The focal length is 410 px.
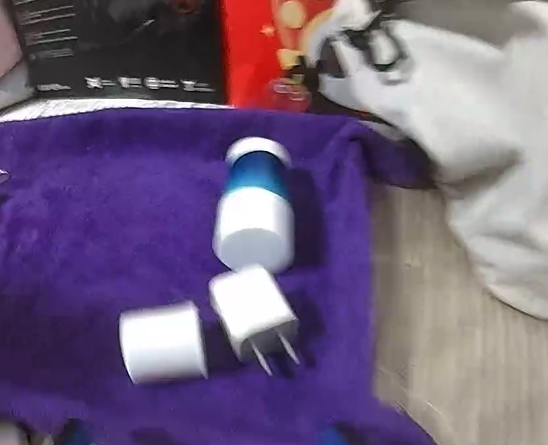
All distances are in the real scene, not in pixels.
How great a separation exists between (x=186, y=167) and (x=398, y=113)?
0.465 ft

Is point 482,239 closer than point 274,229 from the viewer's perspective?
No

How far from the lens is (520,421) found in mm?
160

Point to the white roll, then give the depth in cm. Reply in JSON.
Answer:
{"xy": [164, 343], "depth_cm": 14.7}

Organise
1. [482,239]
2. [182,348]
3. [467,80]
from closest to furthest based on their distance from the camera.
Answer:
[182,348] → [467,80] → [482,239]

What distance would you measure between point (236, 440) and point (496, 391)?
5.47 inches

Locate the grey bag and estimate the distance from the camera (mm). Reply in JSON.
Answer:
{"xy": [531, 137], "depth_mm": 155}

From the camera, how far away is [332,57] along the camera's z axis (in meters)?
0.267

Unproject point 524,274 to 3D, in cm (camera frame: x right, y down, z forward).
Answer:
(13.3, 1.8, 18.4)

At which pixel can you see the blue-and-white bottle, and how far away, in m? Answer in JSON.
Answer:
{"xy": [257, 209], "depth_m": 0.191}

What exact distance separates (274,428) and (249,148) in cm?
14.8

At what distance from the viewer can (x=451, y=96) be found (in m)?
0.179

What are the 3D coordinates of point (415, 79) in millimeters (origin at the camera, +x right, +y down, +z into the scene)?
(70, -72, 183)

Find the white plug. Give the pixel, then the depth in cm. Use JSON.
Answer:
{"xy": [253, 308], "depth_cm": 16.2}

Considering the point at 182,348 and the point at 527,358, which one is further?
the point at 527,358

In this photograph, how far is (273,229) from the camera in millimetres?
185

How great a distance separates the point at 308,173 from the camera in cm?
26.1

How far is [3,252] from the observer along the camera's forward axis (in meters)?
0.213

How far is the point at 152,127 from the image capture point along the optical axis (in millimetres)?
265

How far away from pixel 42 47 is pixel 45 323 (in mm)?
289

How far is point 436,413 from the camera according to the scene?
16.3 centimetres
